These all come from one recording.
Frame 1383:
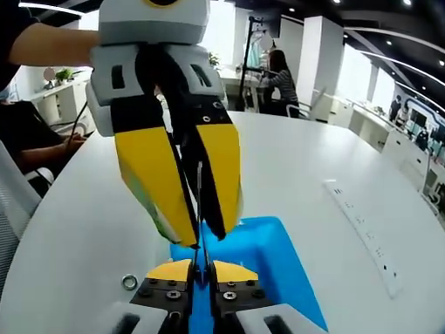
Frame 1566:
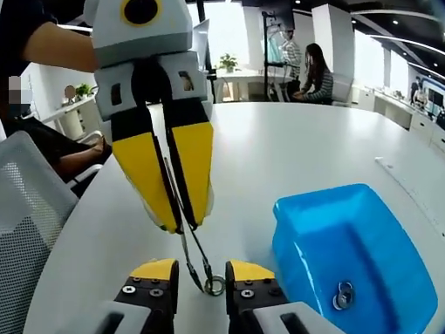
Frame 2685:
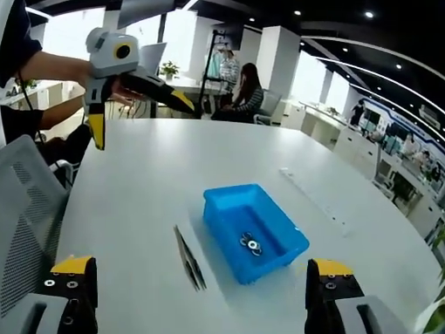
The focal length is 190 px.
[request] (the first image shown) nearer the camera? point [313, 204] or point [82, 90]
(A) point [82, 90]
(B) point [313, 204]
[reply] B
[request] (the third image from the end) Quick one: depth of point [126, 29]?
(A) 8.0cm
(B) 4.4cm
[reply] A
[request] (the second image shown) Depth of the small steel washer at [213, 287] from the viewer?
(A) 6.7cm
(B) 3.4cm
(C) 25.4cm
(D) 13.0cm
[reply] D
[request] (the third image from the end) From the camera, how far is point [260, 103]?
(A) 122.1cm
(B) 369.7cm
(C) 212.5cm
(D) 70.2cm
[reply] C
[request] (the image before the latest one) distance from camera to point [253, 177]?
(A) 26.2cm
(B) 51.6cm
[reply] A
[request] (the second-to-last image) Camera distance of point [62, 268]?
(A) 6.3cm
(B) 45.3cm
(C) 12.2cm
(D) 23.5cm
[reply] C
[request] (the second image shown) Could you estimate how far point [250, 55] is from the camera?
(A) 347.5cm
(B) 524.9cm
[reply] A
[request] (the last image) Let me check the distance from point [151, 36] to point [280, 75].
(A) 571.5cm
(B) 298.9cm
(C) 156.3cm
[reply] B
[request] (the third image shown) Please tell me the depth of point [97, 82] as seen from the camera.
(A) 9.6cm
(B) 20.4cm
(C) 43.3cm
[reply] B
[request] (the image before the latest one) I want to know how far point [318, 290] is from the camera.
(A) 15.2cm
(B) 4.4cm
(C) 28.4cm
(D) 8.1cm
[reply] D
